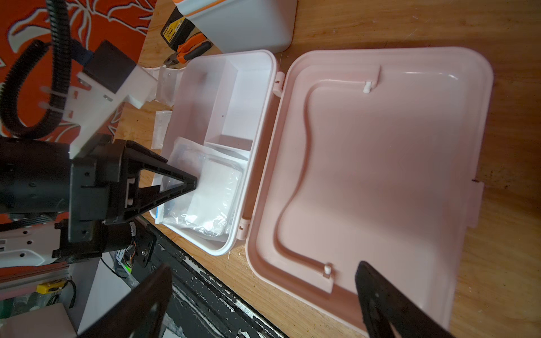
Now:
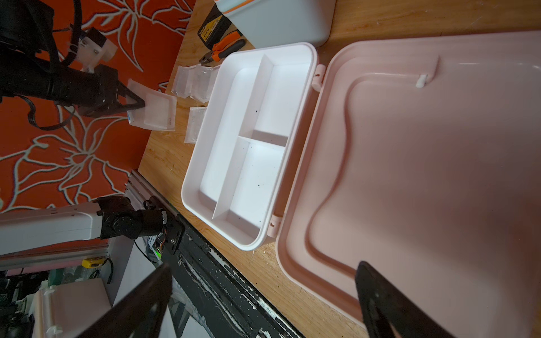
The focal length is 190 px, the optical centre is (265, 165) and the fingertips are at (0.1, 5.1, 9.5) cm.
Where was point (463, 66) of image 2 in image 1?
[400, 75]
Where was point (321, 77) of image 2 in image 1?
[281, 83]
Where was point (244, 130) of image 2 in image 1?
[210, 135]
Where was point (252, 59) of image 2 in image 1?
[215, 64]
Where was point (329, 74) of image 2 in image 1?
[288, 80]
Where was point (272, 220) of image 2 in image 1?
[240, 223]
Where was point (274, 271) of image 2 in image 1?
[250, 272]
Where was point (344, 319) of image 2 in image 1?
[316, 310]
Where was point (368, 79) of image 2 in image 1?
[324, 85]
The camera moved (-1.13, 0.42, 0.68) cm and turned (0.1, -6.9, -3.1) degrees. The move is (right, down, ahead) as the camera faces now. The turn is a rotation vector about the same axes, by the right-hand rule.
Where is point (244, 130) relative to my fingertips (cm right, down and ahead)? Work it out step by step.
In image 1: (210, 135)
Lens distortion: small
Corrected for the turn = (210, 135) rotated by (-0.1, 6.9, 3.1) degrees = (236, 134)
Parallax in x = 236 - 244 = -8 px, too small to triangulate
Estimated depth ≈ 25.3 cm
Right of the camera ≈ -2.8 cm
Down from the camera ≈ -4.3 cm
From the fingertips = (right, down, depth) - fingertips = (-2.8, -4.3, 25.3) - (0.1, 5.1, 9.5) = (-2.9, -9.4, 15.8) cm
Between the fingers? no
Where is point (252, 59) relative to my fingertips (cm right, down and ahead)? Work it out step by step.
In image 1: (215, 64)
Lens distortion: small
Corrected for the turn = (215, 64) rotated by (-0.1, 6.9, 3.1) degrees = (244, 65)
Parallax in x = 244 - 252 = -8 px, too small to triangulate
Estimated depth ≈ 26.6 cm
Right of the camera ≈ -1.8 cm
Down from the camera ≈ -13.9 cm
From the fingertips = (right, down, depth) - fingertips = (-1.8, -13.9, 26.6) - (0.1, 5.1, 9.5) = (-1.9, -19.0, 17.1) cm
Between the fingers? no
